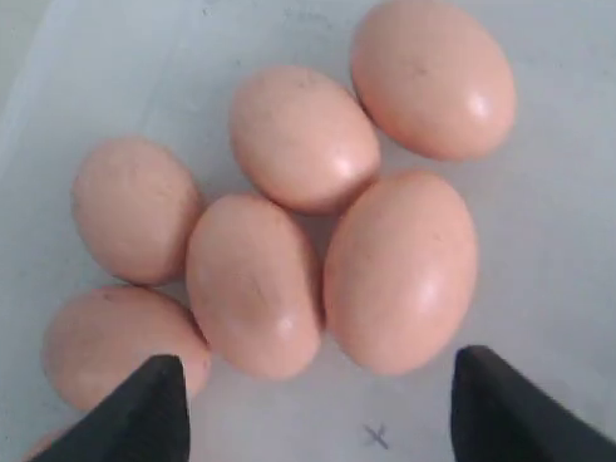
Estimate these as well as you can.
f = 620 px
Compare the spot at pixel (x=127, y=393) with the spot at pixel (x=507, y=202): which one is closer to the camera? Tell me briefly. The closer one is the spot at pixel (x=127, y=393).
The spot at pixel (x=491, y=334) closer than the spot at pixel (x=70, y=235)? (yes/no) yes
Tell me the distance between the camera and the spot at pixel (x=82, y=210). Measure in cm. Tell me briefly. It's roughly 20.2cm from the lens.
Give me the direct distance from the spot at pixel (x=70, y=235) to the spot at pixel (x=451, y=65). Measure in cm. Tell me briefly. My estimate is 16.5cm.
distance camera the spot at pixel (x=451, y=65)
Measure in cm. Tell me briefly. Its depth is about 17.6cm.
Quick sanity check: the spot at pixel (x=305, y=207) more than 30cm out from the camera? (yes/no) no
